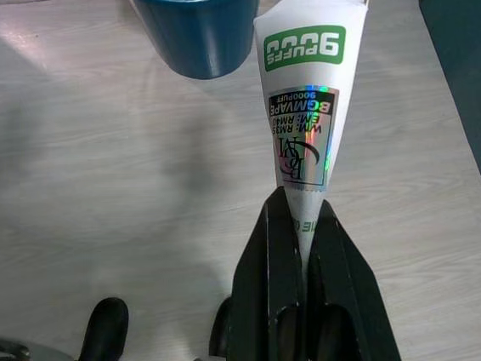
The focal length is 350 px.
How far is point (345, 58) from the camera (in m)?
0.071
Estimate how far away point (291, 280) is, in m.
0.066
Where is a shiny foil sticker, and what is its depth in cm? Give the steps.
Location: (301, 111)
Edge pixels: (293, 186), (304, 86)
Apparent size = sqrt((304 - 293)^2 + (186 - 86)^2) = 101 px
Actual size: about 2.1 cm
Distance = focal length * actual size / apparent size = 350 * 2.1 / 101 = 7.3 cm
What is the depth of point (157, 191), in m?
0.714
